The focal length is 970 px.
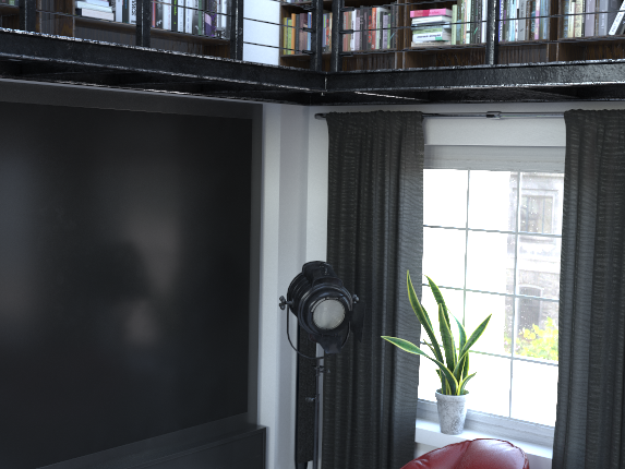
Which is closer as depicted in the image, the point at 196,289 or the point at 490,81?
the point at 490,81

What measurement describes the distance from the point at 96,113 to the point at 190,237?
904 mm

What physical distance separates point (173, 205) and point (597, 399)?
8.04 ft

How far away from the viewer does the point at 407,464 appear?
5.06 m

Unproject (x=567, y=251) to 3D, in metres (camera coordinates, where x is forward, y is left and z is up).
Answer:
(4.74, -1.27, -0.08)

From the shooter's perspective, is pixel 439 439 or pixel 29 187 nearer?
pixel 29 187

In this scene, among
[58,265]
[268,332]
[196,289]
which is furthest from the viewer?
[268,332]

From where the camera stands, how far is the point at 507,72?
3979mm

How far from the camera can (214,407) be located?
18.6 feet

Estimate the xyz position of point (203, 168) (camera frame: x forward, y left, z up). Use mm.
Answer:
(5477, 609, 371)

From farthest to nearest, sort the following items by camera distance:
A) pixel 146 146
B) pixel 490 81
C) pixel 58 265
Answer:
pixel 146 146, pixel 58 265, pixel 490 81

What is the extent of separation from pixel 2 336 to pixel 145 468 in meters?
1.12

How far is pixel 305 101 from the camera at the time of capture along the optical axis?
19.1 ft

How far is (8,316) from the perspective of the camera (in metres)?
4.63

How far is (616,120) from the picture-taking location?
178 inches

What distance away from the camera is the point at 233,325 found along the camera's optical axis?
5.74 metres

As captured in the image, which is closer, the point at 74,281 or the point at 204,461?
the point at 74,281

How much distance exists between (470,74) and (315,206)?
2.02 meters

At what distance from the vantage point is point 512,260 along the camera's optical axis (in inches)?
205

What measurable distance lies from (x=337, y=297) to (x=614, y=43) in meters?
1.81

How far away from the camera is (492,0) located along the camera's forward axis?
13.1 feet

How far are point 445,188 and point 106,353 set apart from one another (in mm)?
2063

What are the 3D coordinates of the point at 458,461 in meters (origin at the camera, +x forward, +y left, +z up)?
(4.95, -0.75, -1.17)
